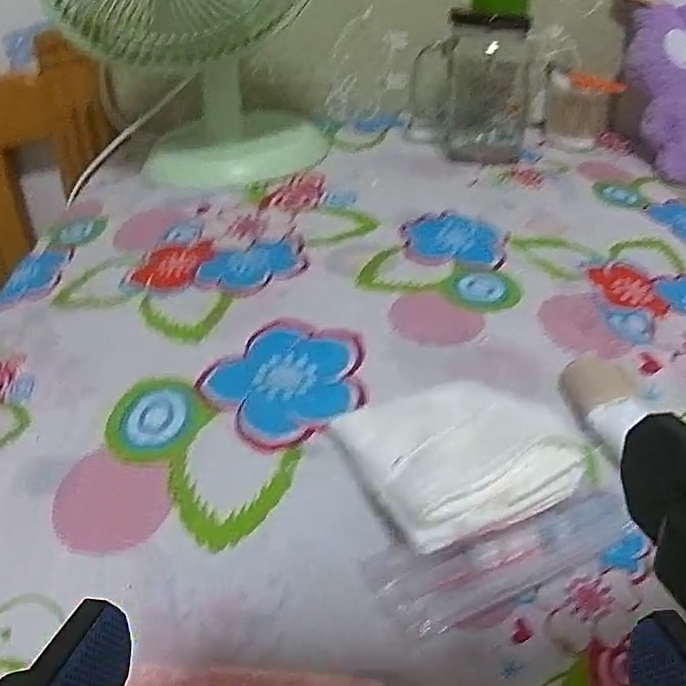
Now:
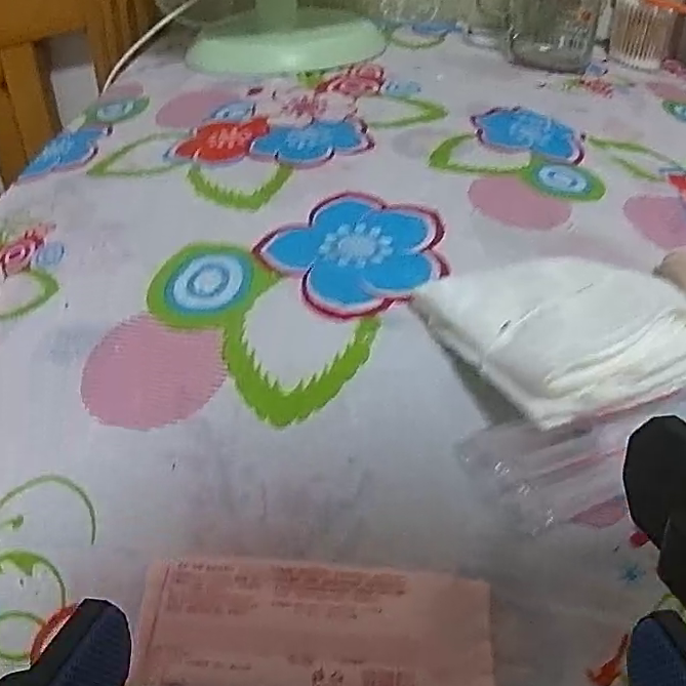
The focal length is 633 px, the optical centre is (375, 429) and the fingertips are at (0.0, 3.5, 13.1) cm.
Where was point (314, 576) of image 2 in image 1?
[239, 679]
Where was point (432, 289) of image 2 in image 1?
[342, 423]
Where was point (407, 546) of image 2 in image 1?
[316, 652]
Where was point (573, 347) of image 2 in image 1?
[451, 480]
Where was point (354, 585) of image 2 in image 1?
out of view
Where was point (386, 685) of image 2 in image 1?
out of view
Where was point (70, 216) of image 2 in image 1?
[37, 348]
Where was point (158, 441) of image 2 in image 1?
[116, 565]
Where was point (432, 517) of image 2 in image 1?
[337, 627]
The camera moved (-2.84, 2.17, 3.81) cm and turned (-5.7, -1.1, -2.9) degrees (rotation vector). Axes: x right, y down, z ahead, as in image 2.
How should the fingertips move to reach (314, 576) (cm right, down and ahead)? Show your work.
Same point in image 1: (239, 679)
Lens distortion: too large to triangulate
Depth ≈ 16.2 cm
Right of the camera = (x − centre x) × depth ÷ focal length = (314 − 375) × 16.2 ÷ 633 = -1.6 cm
Down from the camera = (y − centre y) × depth ÷ focal length = (576 − 429) × 16.2 ÷ 633 = 3.8 cm
Offset = (right, down, depth) − fingertips = (-1.6, 3.8, 16.2) − (0.0, 3.5, 13.1) = (-1.6, 0.3, 3.1) cm
Would the fingertips close on that exact spot? no
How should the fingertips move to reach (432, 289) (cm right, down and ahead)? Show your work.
Same point in image 1: (342, 423)
Lens distortion: small
Without the rotation = (342, 423) rotated by (5.7, 1.1, 2.9) degrees = (356, 358)
Disparity in x = 356 − 432 = -76 px
Pixels from centre = 356 − 375 = -19 px
Depth = (focal length × move right − pixels from centre × move ahead) ÷ disparity = (633 × (-2.84) − (-19) × 3.81) ÷ (-76) = (-1797.72 − (-72.39)) ÷ (-76) = -1725.33 ÷ (-76) = 22.7 cm
Right of the camera ≈ 2.1 cm
Down from the camera ≈ -5.2 cm
Offset = (right, down, depth) − fingertips = (2.1, -5.2, 22.7) − (0.0, 3.5, 13.1) = (2.1, -8.7, 9.6) cm
Would the fingertips close on that exact spot? no
